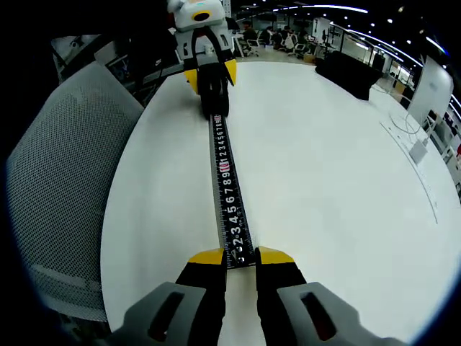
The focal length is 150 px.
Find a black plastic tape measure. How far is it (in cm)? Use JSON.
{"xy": [238, 243], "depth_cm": 12.1}
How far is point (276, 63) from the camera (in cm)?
46.8
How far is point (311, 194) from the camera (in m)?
0.153
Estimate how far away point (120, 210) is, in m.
0.151
